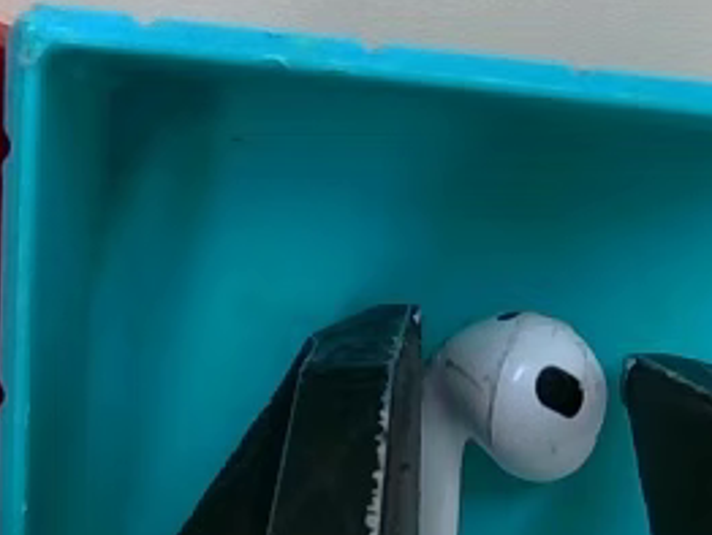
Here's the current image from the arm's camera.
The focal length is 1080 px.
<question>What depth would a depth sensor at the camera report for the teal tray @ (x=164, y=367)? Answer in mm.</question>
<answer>94 millimetres.</answer>
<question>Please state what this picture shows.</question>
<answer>The picture shows a white wireless earbud between the dark jaws of a gripper, inside a teal container.</answer>
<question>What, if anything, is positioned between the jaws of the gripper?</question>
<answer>A white earbud, apparently not yet firmly gripped.</answer>
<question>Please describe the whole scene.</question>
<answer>Two dark gripper jaws reach into a teal plastic container with a slightly worn rim, with a white earbud between them. The earbud lies near the left jaw, while a gap separates it from the right jaw. A pale surface is visible beyond the container's upper edge, and a bit of something red appears at the far left.</answer>
